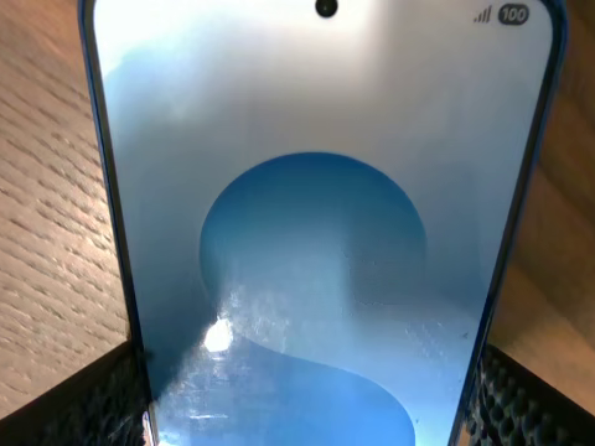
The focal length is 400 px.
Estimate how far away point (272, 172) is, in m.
0.07
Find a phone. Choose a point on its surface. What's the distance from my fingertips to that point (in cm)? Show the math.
Where the fingertips would meet: at (307, 366), depth ≈ 9.5 cm
Phone: at (321, 124), depth ≈ 6.8 cm
Forward = object depth - fingertip depth = 6.8 - 9.5 = -2.7 cm
Right of the fingertips ≈ 0.3 cm
Down from the fingertips ≈ -5.1 cm
Total distance = sqrt(forward^2 + right^2 + down^2) = sqrt((-2.7)^2 + 0.3^2 + (-5.1)^2) = 5.8 cm
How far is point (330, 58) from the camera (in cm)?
6.4
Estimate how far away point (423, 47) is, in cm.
6.4
